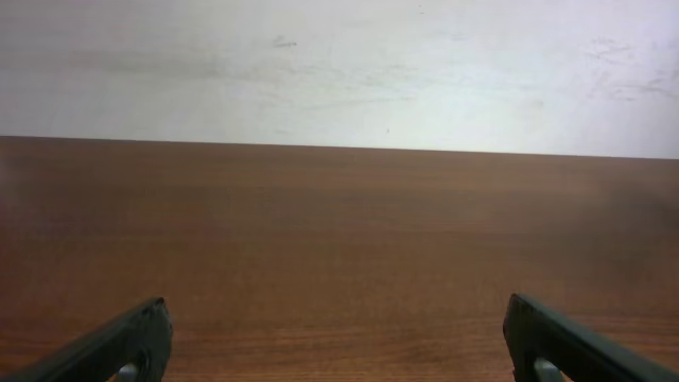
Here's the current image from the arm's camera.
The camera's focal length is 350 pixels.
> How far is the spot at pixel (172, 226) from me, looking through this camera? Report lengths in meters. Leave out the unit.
0.397
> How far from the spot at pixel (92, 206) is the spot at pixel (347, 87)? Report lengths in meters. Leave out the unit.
0.402
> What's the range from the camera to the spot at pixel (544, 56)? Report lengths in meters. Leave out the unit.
0.573
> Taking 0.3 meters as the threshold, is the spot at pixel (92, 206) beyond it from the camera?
yes
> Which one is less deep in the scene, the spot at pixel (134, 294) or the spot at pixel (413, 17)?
spot at pixel (134, 294)
